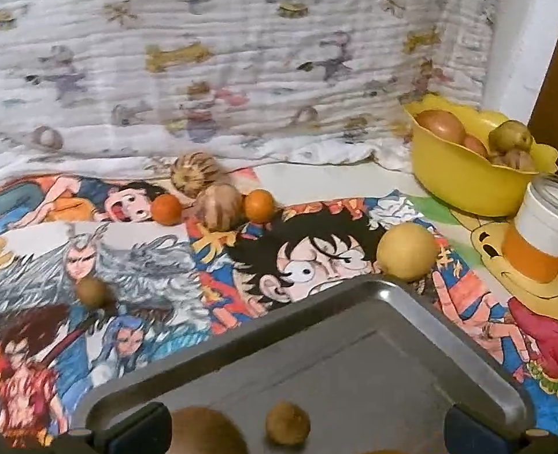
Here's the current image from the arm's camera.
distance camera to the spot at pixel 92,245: 39 centimeters
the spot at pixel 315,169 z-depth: 57 centimeters
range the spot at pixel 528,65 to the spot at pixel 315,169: 39 centimeters
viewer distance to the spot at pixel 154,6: 39 centimeters
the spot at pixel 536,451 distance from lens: 7 centimeters
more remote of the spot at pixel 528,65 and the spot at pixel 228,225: the spot at pixel 528,65
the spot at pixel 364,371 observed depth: 31 centimeters
